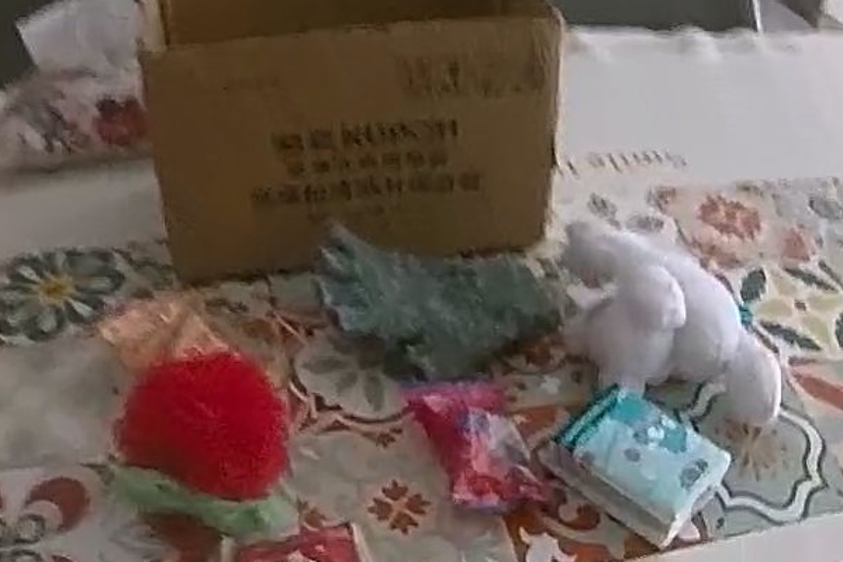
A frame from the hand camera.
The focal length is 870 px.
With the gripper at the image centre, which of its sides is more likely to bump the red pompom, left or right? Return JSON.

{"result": "left"}

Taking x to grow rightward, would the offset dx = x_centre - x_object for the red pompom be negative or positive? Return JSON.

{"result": "positive"}

